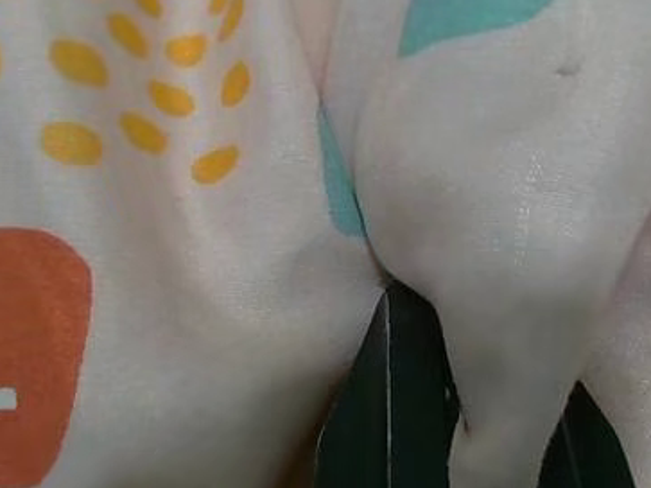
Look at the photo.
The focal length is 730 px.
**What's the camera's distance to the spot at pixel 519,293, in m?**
About 0.064 metres

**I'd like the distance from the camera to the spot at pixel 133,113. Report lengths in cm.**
About 9.3 centimetres

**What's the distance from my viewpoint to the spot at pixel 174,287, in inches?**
About 3.3 inches

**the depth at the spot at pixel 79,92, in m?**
About 0.087 metres

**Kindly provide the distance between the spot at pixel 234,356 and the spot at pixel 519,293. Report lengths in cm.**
About 3.3 centimetres

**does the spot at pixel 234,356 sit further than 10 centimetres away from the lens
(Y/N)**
N

